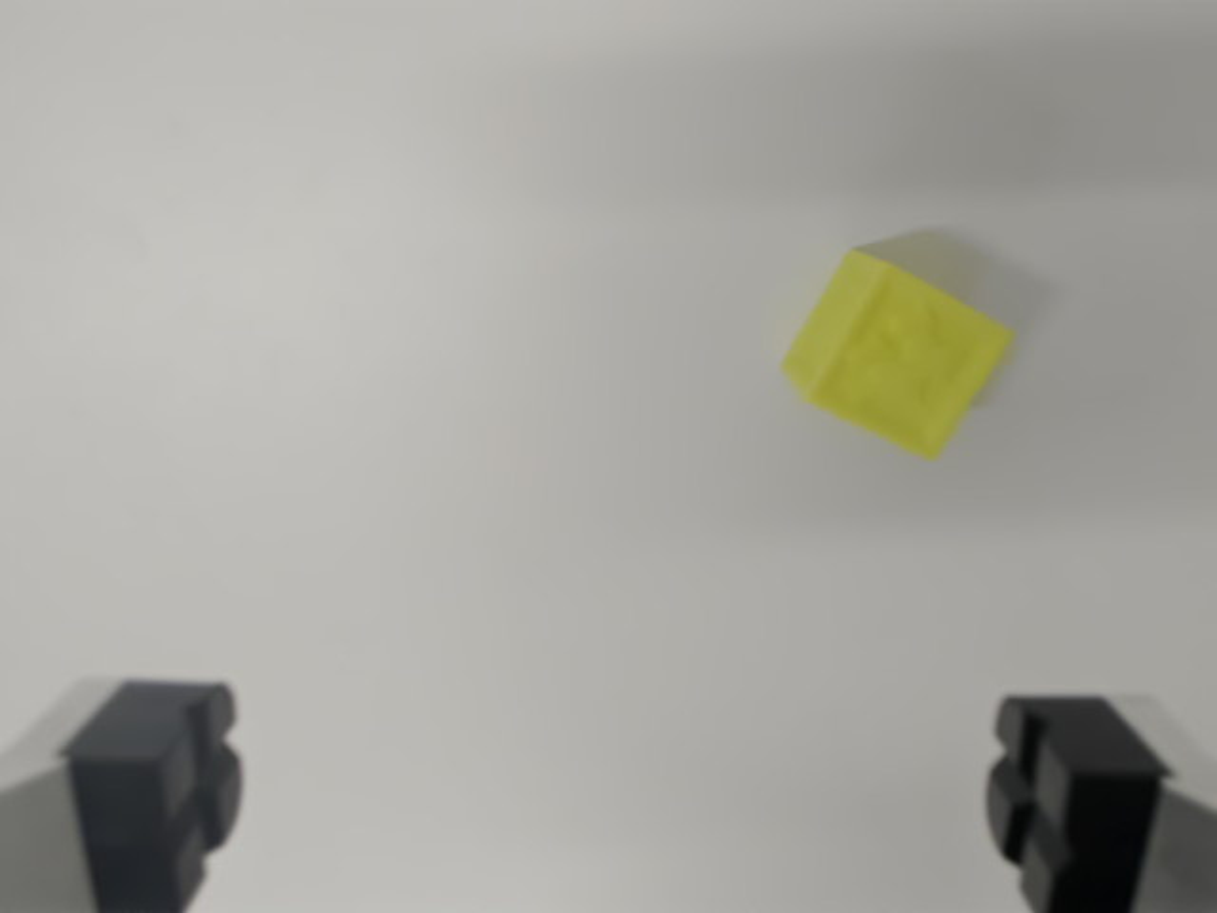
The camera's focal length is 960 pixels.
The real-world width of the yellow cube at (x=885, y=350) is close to 6.6 centimeters.
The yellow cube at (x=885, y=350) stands 5.4 centimeters high.
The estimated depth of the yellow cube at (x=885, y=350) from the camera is 33.9 centimeters.
